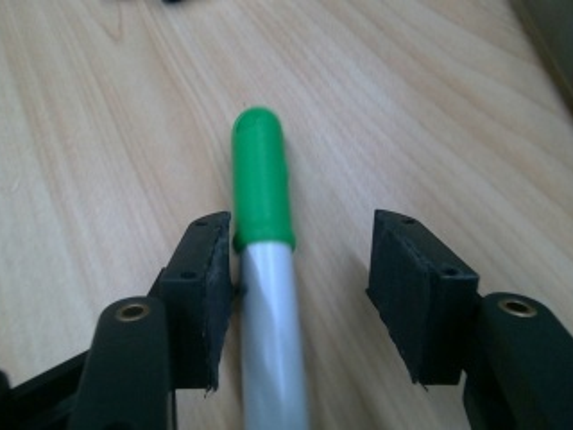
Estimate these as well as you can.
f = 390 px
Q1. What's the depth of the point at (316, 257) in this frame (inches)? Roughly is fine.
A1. 4 in

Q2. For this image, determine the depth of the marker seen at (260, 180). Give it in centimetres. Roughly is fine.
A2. 11 cm

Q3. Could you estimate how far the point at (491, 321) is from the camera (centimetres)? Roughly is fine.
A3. 6 cm

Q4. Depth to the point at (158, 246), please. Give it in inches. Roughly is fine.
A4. 5 in

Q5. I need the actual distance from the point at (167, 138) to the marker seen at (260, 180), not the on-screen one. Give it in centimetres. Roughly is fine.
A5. 4 cm

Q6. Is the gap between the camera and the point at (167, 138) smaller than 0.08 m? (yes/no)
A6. no

